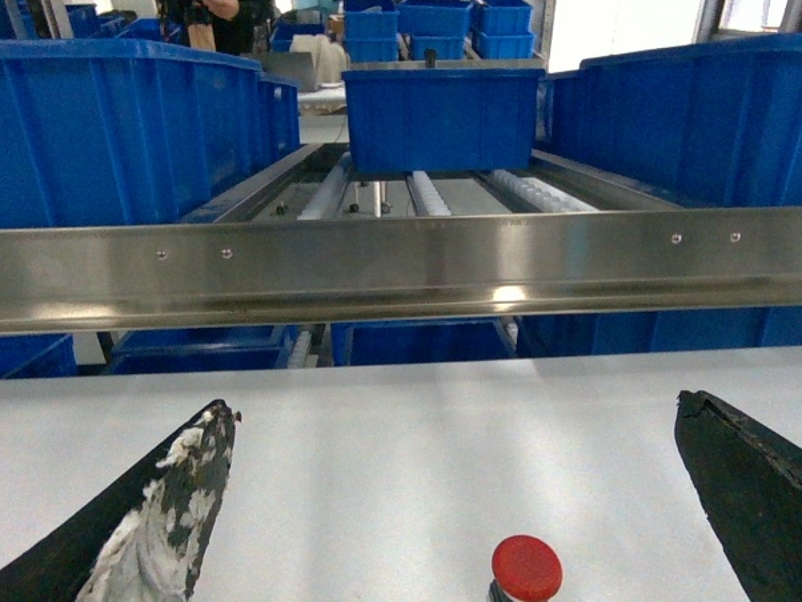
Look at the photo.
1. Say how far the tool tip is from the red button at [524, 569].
231 mm.
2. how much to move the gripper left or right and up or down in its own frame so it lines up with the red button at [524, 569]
Right by 51 mm, down by 202 mm.
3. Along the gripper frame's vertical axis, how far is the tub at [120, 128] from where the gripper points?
Down by 34 mm.
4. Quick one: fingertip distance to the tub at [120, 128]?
450 mm.
